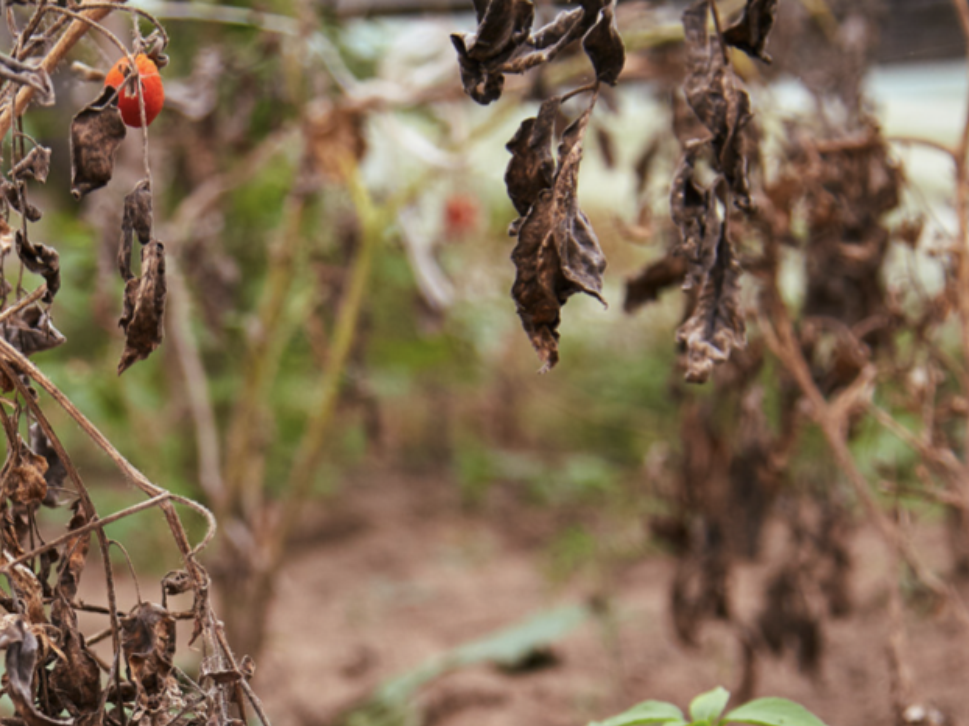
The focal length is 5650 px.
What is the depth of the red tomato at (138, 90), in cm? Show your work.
Edges: (117, 60), (149, 125)
Actual span ≈ 3.1 cm
Span in pixels = √((149 − 117)² + (125 − 60)²) = 72 px
Depth = focal length × actual span / span in pixels = 5650 × 3.1 / 72 = 243.3 cm
